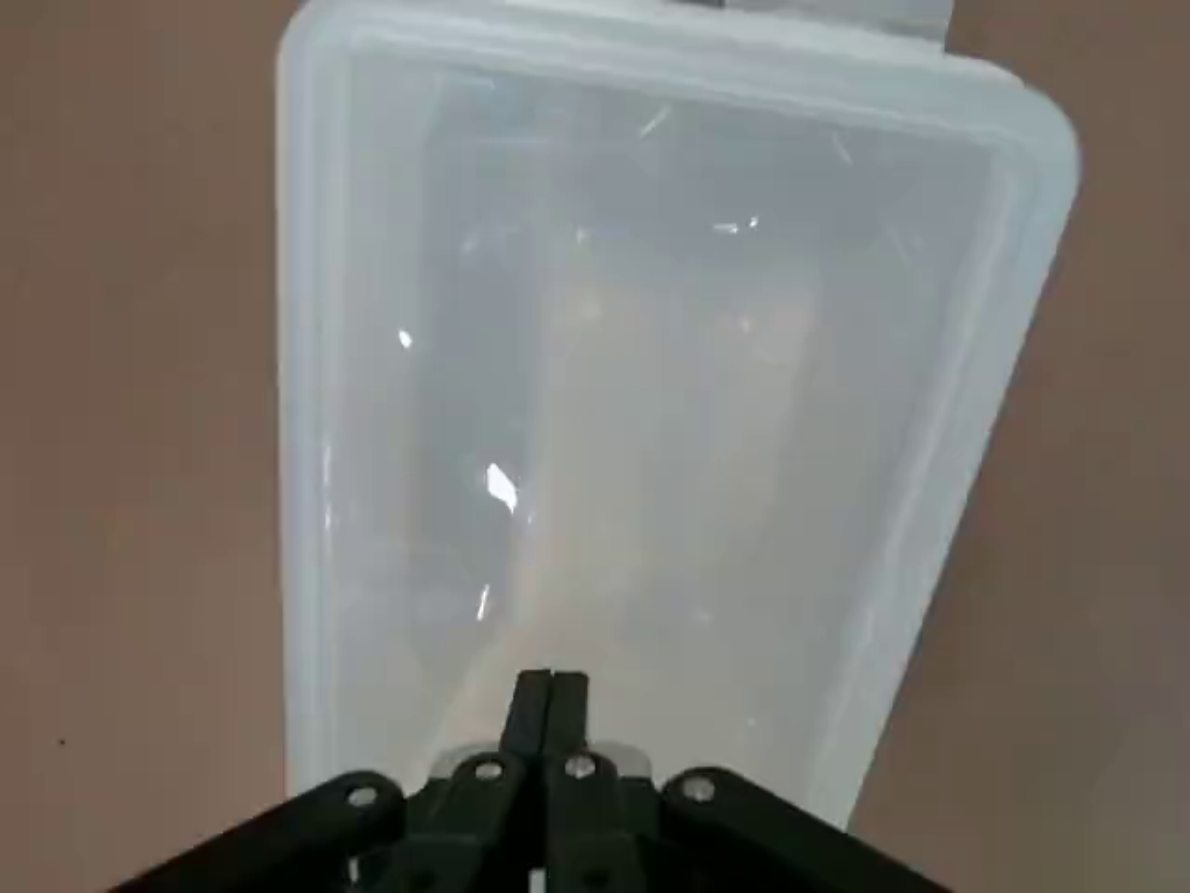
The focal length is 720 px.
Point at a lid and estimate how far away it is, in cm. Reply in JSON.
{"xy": [659, 289], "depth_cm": 25.0}
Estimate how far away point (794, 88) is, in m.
0.145
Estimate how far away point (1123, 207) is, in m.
0.244
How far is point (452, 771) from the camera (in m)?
0.108
